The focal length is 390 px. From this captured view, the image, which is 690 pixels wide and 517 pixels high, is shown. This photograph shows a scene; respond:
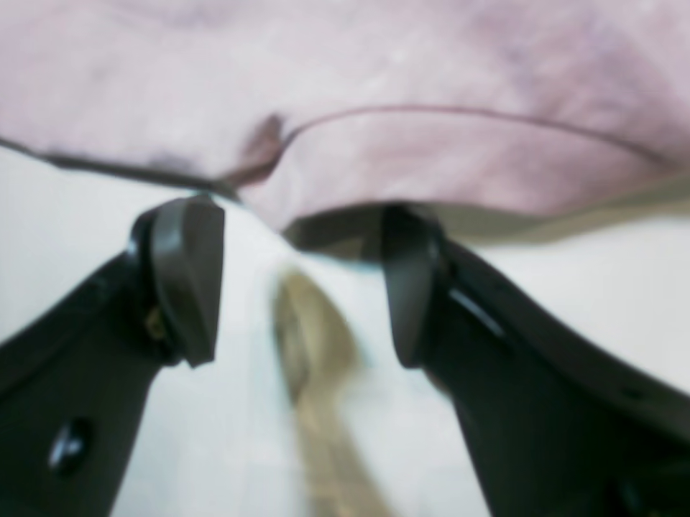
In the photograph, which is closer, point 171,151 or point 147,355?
point 147,355

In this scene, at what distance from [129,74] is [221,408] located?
13.5 centimetres

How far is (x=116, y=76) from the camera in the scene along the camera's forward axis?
152 millimetres

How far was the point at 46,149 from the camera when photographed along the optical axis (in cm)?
16.4

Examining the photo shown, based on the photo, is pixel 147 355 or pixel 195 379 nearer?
pixel 147 355

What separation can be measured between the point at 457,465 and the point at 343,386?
37mm

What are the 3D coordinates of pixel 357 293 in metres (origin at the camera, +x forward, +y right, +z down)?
(0.121, 0.003, 0.011)

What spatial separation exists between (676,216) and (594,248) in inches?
0.69

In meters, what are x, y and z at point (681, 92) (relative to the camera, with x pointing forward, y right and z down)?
(0.097, 0.076, -0.038)

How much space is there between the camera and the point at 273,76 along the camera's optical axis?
130mm

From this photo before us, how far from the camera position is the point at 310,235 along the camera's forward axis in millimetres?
126

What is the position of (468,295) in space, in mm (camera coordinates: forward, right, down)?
(77, 23, 7)

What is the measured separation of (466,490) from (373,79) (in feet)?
0.393

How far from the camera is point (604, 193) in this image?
102 millimetres

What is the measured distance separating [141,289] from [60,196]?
4.96 inches

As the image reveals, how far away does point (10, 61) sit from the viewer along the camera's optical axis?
6.79 inches

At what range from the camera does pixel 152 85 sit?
0.146m

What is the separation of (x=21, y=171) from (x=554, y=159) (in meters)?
0.219

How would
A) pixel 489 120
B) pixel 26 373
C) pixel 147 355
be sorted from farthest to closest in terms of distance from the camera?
pixel 489 120, pixel 147 355, pixel 26 373

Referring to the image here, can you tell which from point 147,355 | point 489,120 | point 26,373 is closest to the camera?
point 26,373

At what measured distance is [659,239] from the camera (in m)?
0.099

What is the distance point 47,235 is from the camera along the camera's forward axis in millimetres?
167

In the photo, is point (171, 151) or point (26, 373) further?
point (171, 151)
